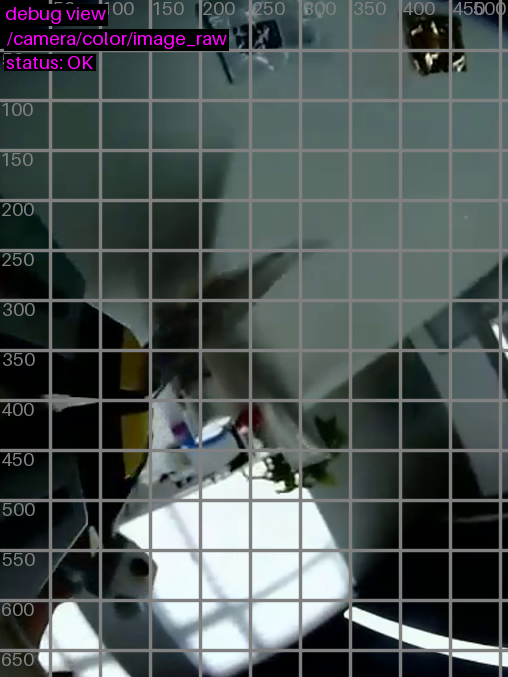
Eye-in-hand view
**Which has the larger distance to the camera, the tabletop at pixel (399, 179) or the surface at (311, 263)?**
surface at (311, 263)

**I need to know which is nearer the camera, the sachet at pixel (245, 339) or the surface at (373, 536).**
sachet at pixel (245, 339)

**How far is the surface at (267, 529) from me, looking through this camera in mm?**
1924

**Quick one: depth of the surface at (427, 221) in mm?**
314

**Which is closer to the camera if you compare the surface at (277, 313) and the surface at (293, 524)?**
surface at (277, 313)

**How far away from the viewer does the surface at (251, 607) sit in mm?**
1511

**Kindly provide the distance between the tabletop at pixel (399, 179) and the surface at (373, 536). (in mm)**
2936

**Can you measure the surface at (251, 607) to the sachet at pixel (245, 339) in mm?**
2484

